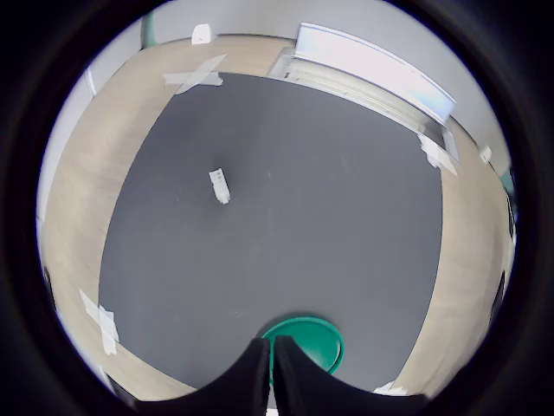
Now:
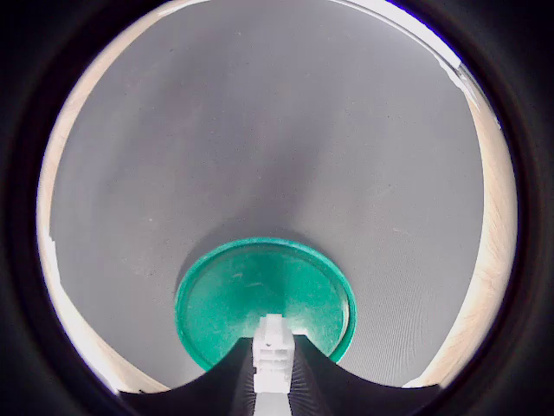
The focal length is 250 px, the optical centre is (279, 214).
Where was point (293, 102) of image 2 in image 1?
[307, 247]
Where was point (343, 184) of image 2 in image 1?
[333, 290]
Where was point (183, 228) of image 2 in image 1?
[255, 317]
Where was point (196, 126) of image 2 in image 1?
[254, 264]
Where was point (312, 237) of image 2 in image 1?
[318, 316]
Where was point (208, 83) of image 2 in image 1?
[255, 231]
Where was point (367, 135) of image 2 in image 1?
[347, 260]
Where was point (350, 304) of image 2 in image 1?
[340, 341]
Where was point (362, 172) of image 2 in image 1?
[343, 282]
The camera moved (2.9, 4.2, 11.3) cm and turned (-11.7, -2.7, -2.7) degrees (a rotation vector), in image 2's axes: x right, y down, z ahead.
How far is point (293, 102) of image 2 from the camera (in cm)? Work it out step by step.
Match in image 1: (307, 247)
Lens distortion: too large to triangulate
Estimated depth: about 11.3 cm
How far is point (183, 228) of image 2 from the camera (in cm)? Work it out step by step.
Match in image 1: (255, 317)
Lens distortion: too large to triangulate
Estimated depth: about 10.5 cm
